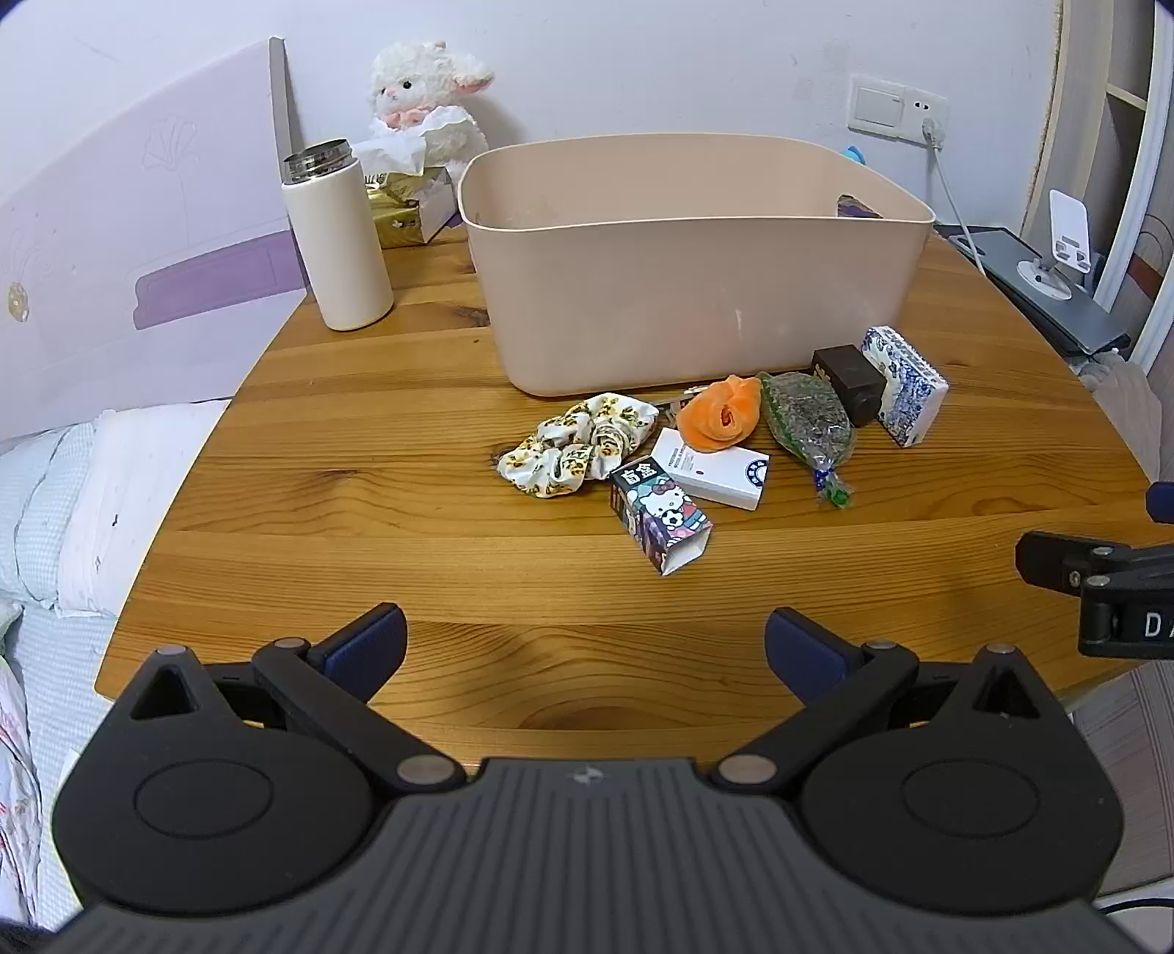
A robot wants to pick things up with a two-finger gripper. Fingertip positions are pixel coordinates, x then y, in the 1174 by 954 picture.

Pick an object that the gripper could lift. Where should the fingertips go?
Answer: [[598, 556], [704, 488]]

